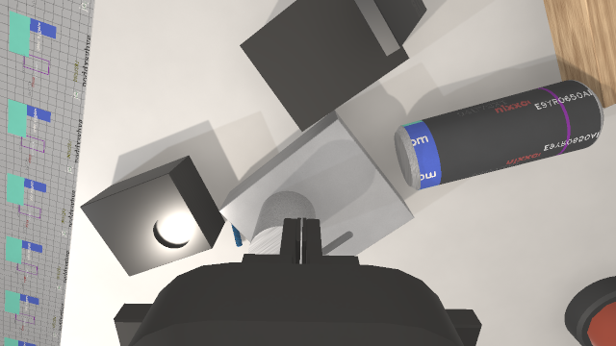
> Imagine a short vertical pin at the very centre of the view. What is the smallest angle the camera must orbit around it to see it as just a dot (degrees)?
21
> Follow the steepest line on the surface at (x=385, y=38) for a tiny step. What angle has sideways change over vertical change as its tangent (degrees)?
60
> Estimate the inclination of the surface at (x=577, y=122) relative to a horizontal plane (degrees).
9
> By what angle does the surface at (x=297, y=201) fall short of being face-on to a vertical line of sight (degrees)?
90
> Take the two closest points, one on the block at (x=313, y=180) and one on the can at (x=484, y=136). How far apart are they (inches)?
0.4
